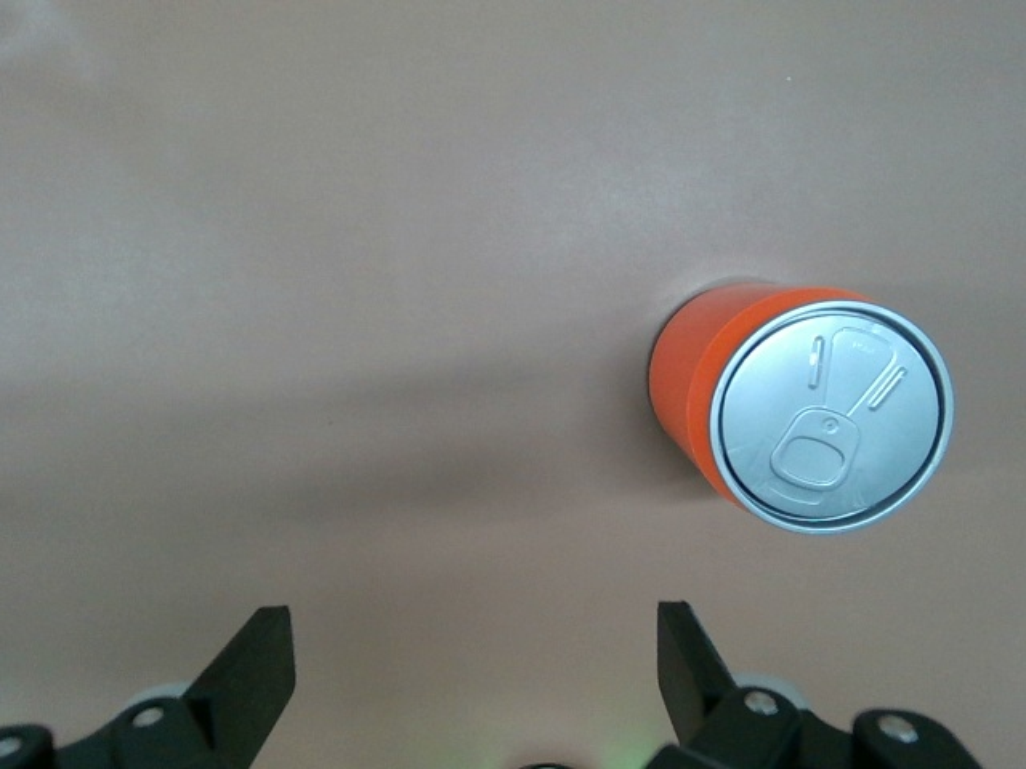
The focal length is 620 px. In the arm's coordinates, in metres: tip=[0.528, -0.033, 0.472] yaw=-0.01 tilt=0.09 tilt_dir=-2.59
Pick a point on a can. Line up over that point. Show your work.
Can: at (807, 396)
Where the gripper would land: (537, 369)
Error right in the image: about 0.192 m
Error up in the image: about 0.008 m (measured in the arm's xy plane; from this camera angle, the point appears below the landing spot)
Image right, in the arm's axes = (cos(yaw), sin(yaw)) = (cos(-0.01), sin(-0.01)) = (1.000, -0.010)
Image up, in the arm's axes = (-sin(yaw), cos(yaw)) = (0.010, 1.000)
Move = error right * image right + error up * image up = 0.192 * (1.000, -0.010) + 0.008 * (0.010, 1.000) = (0.192, 0.006) m
Goal = tip + move = (0.528, -0.033) + (0.192, 0.006) = (0.720, -0.027) m
Length of the move = sqrt(0.192^2 + 0.006^2) = 0.192 m
Lined up already (within 0.02 m)? 0.192 >= 0.02, so no
